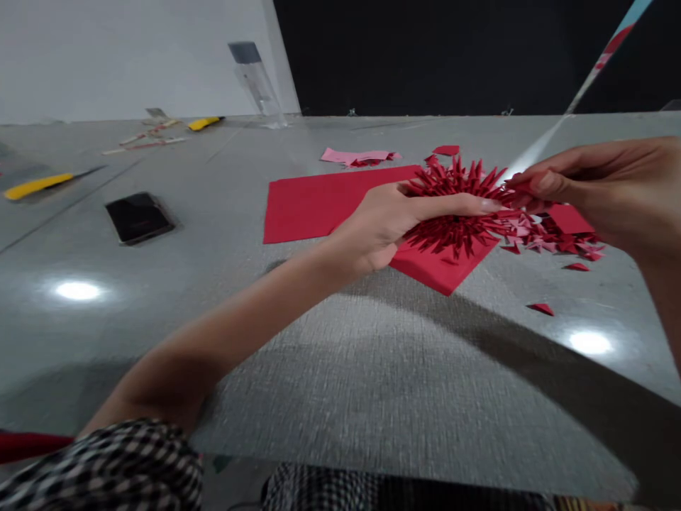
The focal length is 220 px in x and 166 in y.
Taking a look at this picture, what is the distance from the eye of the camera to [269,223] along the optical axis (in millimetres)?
398

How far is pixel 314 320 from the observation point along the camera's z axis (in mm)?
268

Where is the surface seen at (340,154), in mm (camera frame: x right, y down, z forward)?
(4, -301, 509)

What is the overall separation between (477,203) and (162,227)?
47.9 cm

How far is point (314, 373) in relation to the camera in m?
0.231

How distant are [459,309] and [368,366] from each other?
0.132m

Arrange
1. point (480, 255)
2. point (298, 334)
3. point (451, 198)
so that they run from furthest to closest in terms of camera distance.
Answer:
1. point (480, 255)
2. point (298, 334)
3. point (451, 198)

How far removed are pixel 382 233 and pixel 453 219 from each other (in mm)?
58

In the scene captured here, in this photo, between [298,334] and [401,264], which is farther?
[401,264]

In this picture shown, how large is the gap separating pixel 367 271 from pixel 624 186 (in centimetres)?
16.6

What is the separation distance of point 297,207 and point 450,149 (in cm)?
38.1

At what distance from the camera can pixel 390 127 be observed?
1.908 feet

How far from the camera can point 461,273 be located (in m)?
0.274

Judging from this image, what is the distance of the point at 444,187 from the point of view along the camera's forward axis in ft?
0.502

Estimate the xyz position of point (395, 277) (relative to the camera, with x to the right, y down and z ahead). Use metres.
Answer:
(0.073, 0.039, 0.286)

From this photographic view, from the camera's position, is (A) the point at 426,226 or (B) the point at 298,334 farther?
(B) the point at 298,334

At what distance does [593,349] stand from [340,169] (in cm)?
54.0

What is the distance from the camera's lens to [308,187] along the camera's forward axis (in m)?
0.456

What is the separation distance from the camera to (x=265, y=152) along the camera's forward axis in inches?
22.34

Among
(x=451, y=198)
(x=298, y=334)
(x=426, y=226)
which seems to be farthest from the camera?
(x=298, y=334)

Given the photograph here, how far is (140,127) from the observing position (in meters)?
0.764

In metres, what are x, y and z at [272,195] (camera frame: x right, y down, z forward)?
(-0.125, -0.150, 0.449)
